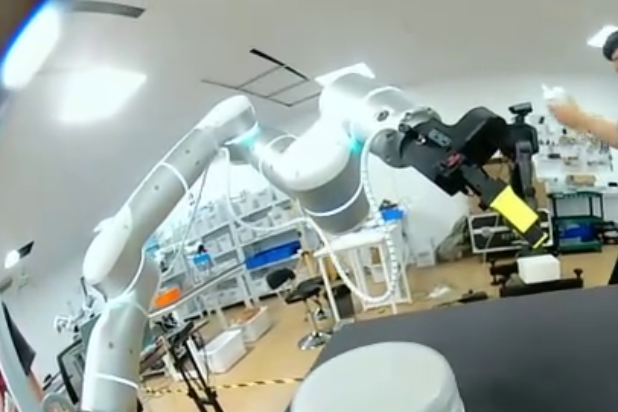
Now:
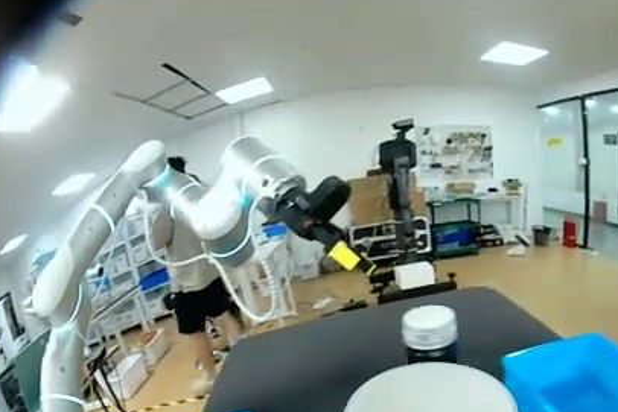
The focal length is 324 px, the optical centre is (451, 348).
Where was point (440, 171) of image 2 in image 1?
[559, 161]
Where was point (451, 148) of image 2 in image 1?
[568, 138]
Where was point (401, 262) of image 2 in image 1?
[524, 254]
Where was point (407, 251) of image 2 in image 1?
[531, 243]
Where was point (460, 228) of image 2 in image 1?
[581, 223]
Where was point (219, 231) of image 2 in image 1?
[318, 179]
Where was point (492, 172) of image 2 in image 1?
[611, 165]
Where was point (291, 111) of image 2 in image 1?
hidden
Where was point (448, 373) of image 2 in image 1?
moved
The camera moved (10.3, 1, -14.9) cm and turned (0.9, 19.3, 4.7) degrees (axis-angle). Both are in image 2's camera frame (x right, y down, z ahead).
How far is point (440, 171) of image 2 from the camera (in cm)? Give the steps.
Same point in image 1: (559, 161)
Lens distortion: too large to triangulate
Depth by eye ≈ 406.9 cm
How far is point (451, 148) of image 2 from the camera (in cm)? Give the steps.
Same point in image 1: (568, 138)
Lens distortion: too large to triangulate
Depth by eye ≈ 394.7 cm
